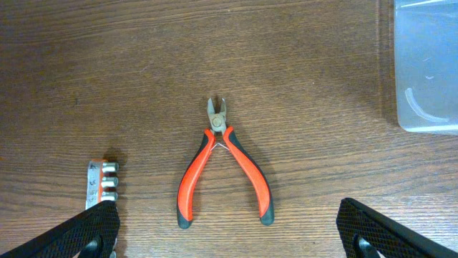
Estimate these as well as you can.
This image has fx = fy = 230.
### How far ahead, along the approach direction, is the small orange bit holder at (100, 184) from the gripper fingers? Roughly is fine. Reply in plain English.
The fingertips would draw even with the small orange bit holder at (100, 184) after a forward move of 83 mm.

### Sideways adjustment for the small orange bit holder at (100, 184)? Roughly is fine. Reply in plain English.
To line the gripper up with the small orange bit holder at (100, 184), it needs to move 108 mm to the left.

